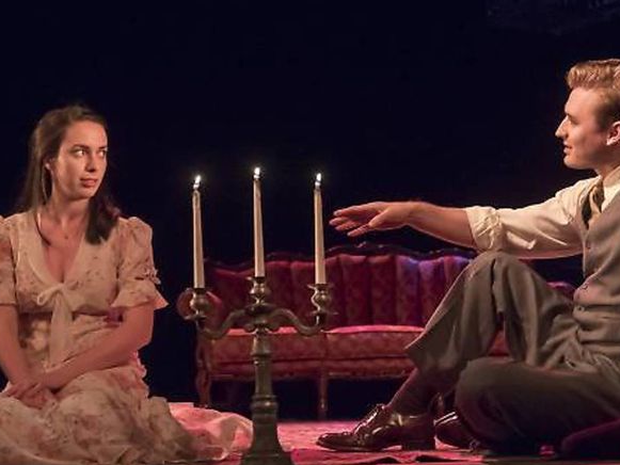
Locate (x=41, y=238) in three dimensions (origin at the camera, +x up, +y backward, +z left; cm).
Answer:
(-2, -705, 72)

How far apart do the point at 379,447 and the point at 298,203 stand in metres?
9.01

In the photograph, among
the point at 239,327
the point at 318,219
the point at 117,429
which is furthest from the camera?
the point at 239,327

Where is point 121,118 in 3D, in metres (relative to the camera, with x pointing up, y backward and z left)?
(0.64, -14.90, 1.07)

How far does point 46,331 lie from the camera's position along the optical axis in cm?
696

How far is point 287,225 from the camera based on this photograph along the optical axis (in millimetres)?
15832

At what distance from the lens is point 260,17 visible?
15264mm

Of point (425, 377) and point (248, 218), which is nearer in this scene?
point (425, 377)

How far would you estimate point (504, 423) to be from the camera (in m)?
6.31

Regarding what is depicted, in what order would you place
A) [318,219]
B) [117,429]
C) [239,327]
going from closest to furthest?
[318,219], [117,429], [239,327]

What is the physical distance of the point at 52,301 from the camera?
6859 millimetres

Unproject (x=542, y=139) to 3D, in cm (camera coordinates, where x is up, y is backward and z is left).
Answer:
(57, -1593, -141)

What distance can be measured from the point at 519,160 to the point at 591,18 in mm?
1920

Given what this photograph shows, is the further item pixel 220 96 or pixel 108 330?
pixel 220 96

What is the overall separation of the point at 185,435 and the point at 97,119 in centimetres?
88

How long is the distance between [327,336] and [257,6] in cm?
229

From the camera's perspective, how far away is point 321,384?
1387cm

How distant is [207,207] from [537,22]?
2.45 meters

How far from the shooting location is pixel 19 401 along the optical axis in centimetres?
651

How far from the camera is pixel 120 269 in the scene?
7045 millimetres

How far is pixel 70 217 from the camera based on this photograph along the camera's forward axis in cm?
712

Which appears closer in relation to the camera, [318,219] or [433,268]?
[318,219]

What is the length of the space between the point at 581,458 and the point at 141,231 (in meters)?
1.61
